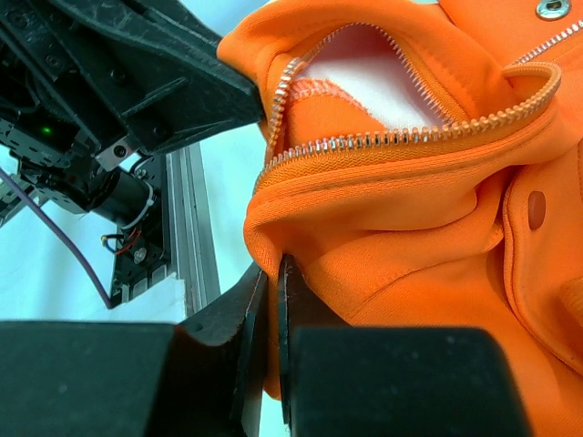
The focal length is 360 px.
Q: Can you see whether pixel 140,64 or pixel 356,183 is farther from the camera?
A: pixel 140,64
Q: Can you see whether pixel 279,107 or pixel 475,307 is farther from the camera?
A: pixel 475,307
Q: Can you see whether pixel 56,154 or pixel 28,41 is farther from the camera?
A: pixel 56,154
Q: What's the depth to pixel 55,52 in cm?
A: 15.8
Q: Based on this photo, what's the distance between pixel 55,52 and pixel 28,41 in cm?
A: 1.0
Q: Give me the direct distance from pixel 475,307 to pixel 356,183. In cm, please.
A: 7.9
